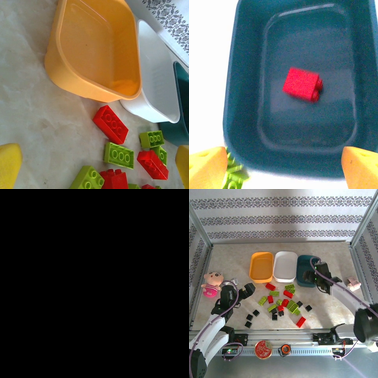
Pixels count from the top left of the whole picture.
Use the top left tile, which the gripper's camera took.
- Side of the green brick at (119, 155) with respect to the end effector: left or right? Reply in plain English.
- Relative to the end effector, the green brick at (119, 155) falls on the right.
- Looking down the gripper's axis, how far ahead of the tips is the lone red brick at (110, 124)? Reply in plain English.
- The axial distance from the jaws to the lone red brick at (110, 124) is 14.1cm.
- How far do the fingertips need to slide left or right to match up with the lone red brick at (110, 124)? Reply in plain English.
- To line the gripper up with the lone red brick at (110, 124), it needs to move 2.0cm right.
